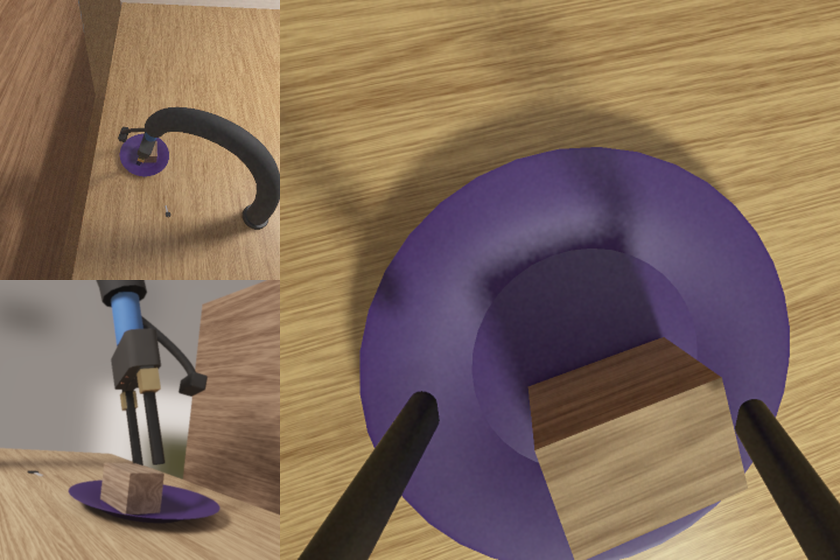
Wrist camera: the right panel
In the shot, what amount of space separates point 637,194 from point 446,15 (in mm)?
113

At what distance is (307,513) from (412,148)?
18.1 centimetres

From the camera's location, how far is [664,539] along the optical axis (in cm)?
18.2

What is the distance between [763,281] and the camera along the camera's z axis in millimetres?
170

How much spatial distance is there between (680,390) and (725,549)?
6.33 inches

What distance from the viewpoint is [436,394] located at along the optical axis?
6.41 inches

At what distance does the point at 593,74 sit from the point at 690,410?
0.153 m

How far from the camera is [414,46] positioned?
0.151m

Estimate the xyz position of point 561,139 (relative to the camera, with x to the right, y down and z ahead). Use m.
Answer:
(0.001, -0.067, 0.164)

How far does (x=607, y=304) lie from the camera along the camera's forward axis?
0.571 feet

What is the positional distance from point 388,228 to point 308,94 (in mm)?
61

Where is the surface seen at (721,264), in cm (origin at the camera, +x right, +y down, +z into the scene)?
(8.1, -0.8, 17.0)

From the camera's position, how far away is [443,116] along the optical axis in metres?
0.156

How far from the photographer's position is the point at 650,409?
4.97 inches

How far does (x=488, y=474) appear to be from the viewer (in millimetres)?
172

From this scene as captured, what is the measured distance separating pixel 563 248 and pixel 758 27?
14.7cm

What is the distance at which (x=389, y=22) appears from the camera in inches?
5.84

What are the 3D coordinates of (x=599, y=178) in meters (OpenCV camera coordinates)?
(0.018, -0.046, 0.154)
